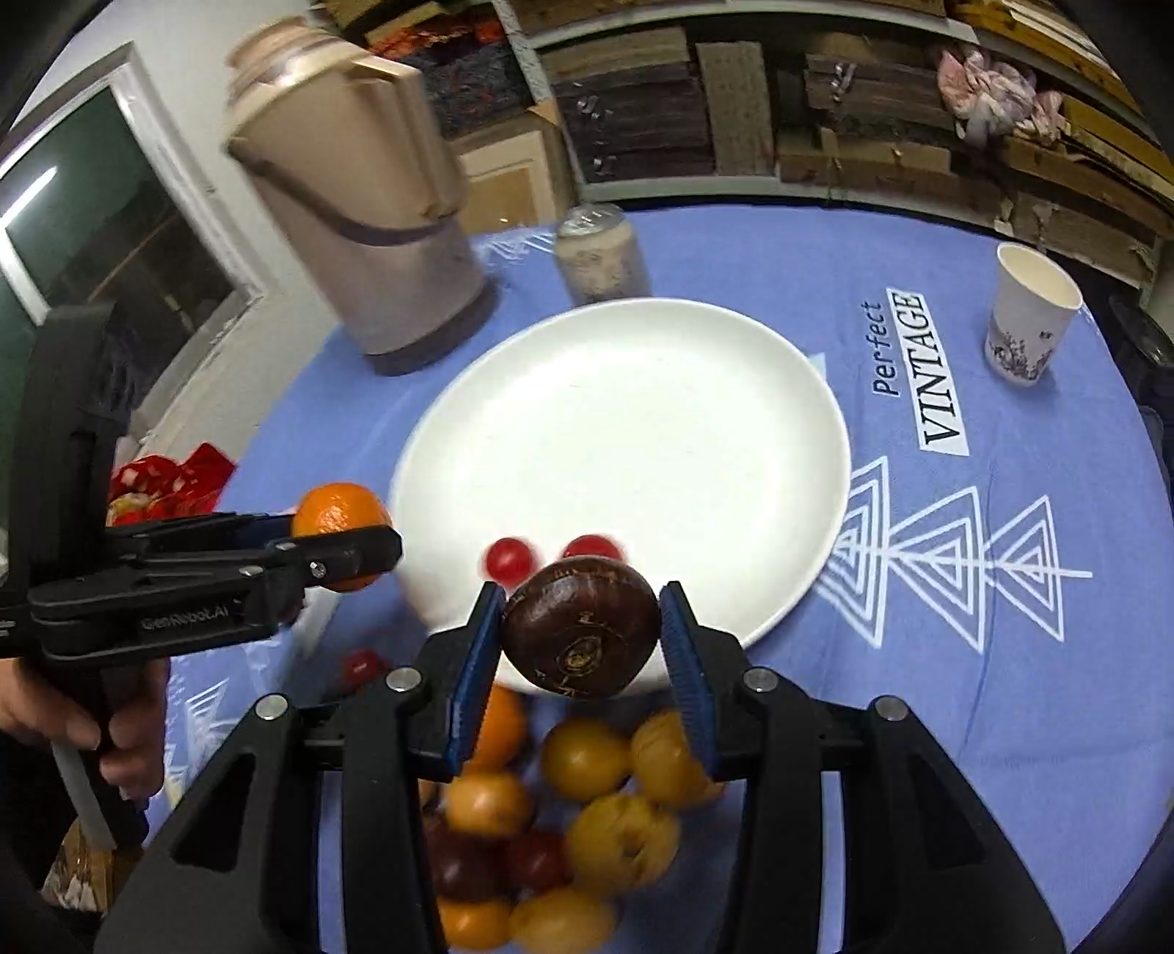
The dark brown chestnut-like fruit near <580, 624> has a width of 4.0 centimeters.
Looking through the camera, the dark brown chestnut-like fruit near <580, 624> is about 10.3 centimeters away.
